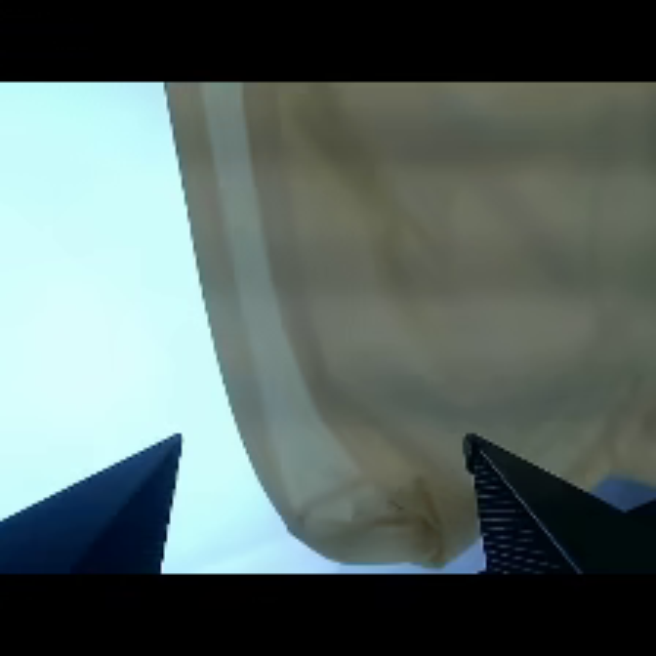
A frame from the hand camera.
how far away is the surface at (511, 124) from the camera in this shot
Close to 0.450 m.
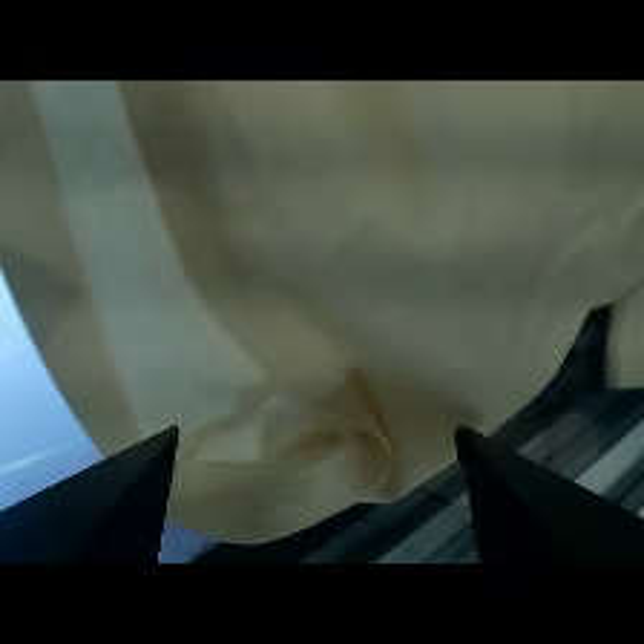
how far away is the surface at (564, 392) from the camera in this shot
Close to 0.445 m.
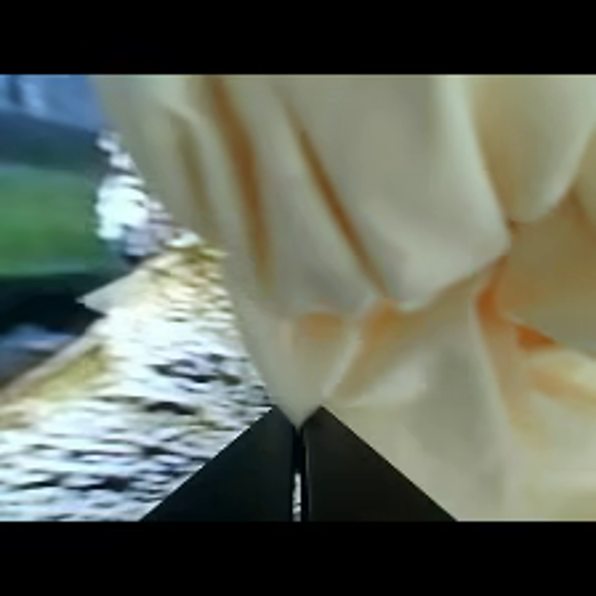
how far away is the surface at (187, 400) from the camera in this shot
Close to 0.145 m.
